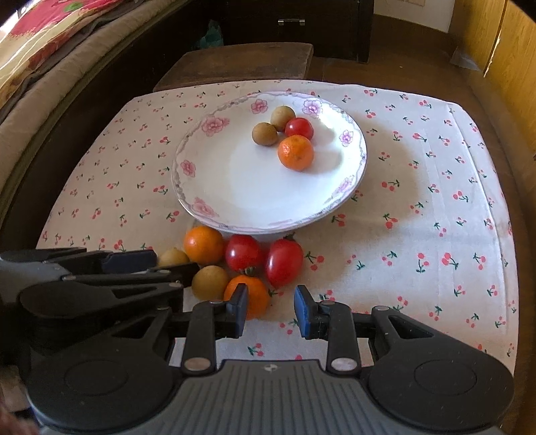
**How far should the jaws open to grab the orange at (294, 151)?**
3.3cm.

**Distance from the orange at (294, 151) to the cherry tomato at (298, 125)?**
4.0cm.

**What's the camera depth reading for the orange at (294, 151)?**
21.3cm.

